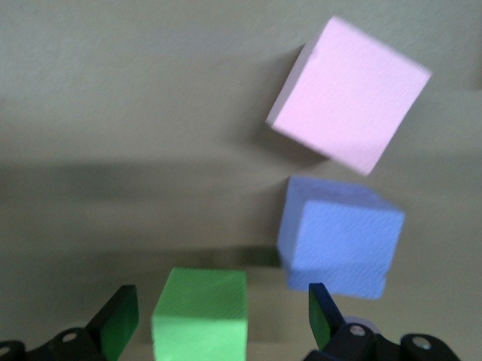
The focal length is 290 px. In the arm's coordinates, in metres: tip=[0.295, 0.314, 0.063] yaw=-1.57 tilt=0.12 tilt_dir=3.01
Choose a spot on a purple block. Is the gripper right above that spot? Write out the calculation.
Purple block: at (340, 234)
Where the gripper would land: (229, 237)
Gap right in the picture: about 0.067 m
Gap up in the picture: about 0.027 m
Picture right, in the arm's axes = (cos(yaw), sin(yaw)) = (cos(-1.57), sin(-1.57)) = (0.001, -1.000)
Picture up, in the arm's axes = (-sin(yaw), cos(yaw)) = (1.000, 0.001)
Move = gap right * picture right + gap up * picture up = 0.067 * (0.001, -1.000) + 0.027 * (1.000, 0.001) = (0.027, -0.067) m
New position = tip + move = (0.295, 0.314) + (0.027, -0.067) = (0.322, 0.247) m
Distance to move = sqrt(0.027^2 + (-0.067)^2) = 0.072 m
Lined up (within 0.02 m)? 0.072 >= 0.02, so no
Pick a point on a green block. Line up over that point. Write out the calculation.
Green block: at (199, 313)
Where the gripper would land: (229, 237)
Gap right in the picture: about -0.015 m
Gap up in the picture: about -0.022 m
Picture right, in the arm's axes = (cos(yaw), sin(yaw)) = (cos(-1.57), sin(-1.57)) = (0.001, -1.000)
Picture up, in the arm's axes = (-sin(yaw), cos(yaw)) = (1.000, 0.001)
Move = gap right * picture right + gap up * picture up = -0.015 * (0.001, -1.000) + (-0.022) * (1.000, 0.001) = (-0.022, 0.015) m
New position = tip + move = (0.295, 0.314) + (-0.022, 0.015) = (0.273, 0.329) m
Distance to move = sqrt((-0.022)^2 + 0.015^2) = 0.027 m
Lined up before moving (within 0.02 m)? 0.027 >= 0.02, so no
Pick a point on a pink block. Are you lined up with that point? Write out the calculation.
Pink block: at (347, 94)
Where the gripper would land: (229, 237)
Gap right in the picture: about 0.064 m
Gap up in the picture: about 0.104 m
Picture right, in the arm's axes = (cos(yaw), sin(yaw)) = (cos(-1.57), sin(-1.57)) = (0.001, -1.000)
Picture up, in the arm's axes = (-sin(yaw), cos(yaw)) = (1.000, 0.001)
Move = gap right * picture right + gap up * picture up = 0.064 * (0.001, -1.000) + 0.104 * (1.000, 0.001) = (0.104, -0.064) m
New position = tip + move = (0.295, 0.314) + (0.104, -0.064) = (0.399, 0.250) m
Distance to move = sqrt(0.104^2 + (-0.064)^2) = 0.122 m
Lined up (within 0.02 m)? 0.122 >= 0.02, so no
